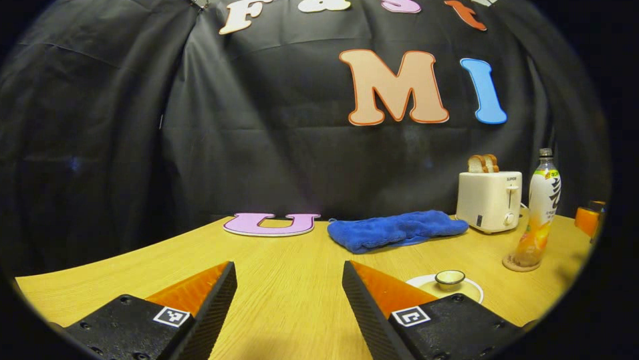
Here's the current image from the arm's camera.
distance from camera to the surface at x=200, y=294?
Close to 8.6 centimeters.
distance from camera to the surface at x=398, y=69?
Close to 61.2 centimeters.
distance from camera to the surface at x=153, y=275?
Close to 21.6 centimeters.
